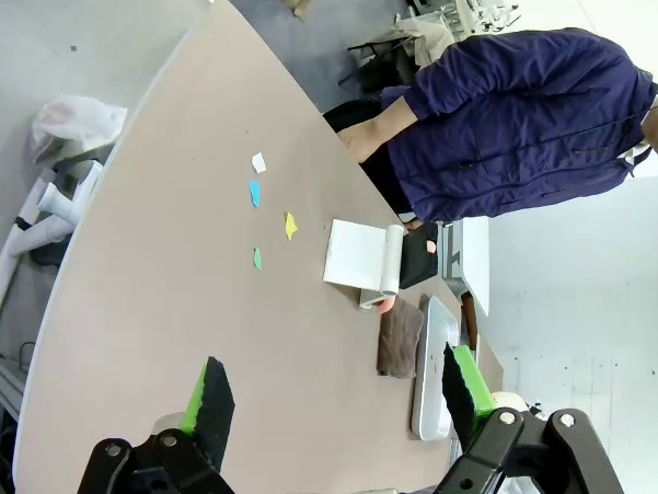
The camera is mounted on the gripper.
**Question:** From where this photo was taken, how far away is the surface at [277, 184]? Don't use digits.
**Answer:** Fifty centimetres

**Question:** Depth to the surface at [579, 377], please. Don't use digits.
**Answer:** Three hundred twelve centimetres

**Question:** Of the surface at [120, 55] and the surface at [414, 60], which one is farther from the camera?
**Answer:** The surface at [414, 60]

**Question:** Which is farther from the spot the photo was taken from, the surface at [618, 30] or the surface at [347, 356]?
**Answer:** The surface at [618, 30]

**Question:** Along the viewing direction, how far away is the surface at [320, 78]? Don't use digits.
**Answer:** Two hundred thirty-eight centimetres

